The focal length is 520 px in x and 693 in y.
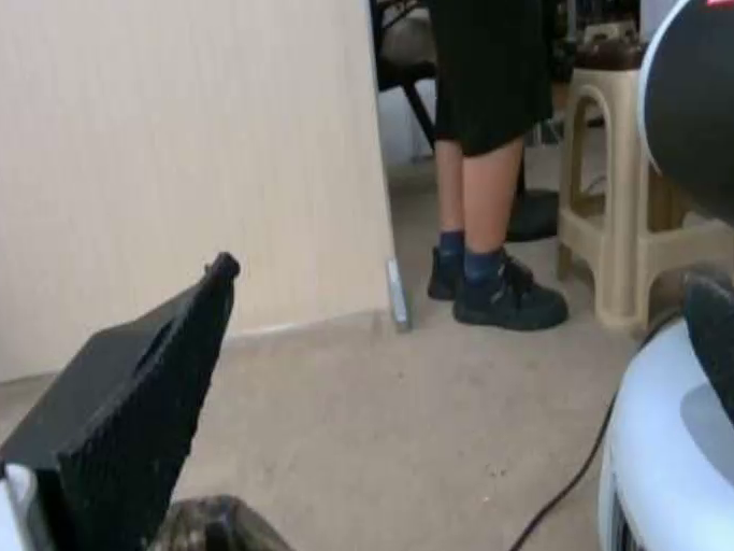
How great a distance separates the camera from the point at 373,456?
3.004 ft

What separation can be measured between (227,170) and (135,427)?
1266 mm

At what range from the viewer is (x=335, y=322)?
1377mm

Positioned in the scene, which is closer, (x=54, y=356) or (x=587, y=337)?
(x=587, y=337)

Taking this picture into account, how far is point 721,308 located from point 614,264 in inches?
42.79

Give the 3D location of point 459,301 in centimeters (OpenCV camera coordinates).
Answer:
(22.6, 4.9, 125.0)

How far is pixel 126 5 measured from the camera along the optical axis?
1223 millimetres

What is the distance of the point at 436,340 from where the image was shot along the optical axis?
3.946 feet

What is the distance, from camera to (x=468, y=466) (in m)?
0.845

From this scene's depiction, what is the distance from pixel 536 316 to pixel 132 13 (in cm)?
103.7

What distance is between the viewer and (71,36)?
1.236 metres

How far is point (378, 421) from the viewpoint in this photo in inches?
39.16

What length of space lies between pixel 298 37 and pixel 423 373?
64.5 cm

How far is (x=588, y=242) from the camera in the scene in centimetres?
117.4

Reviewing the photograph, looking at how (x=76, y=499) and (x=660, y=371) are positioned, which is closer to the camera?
(x=76, y=499)

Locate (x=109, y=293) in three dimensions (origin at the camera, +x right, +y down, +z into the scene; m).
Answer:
(-0.634, 0.035, 1.366)

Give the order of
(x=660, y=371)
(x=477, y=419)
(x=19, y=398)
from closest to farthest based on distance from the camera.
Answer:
(x=660, y=371) < (x=477, y=419) < (x=19, y=398)

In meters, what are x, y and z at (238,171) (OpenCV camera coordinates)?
(-0.304, -0.185, 1.301)

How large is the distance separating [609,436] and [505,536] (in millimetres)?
225

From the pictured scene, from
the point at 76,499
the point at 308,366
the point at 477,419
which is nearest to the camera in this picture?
the point at 76,499

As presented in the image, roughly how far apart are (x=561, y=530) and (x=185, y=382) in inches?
28.17

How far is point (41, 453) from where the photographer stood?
2.99 inches

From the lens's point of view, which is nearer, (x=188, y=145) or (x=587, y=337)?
(x=587, y=337)
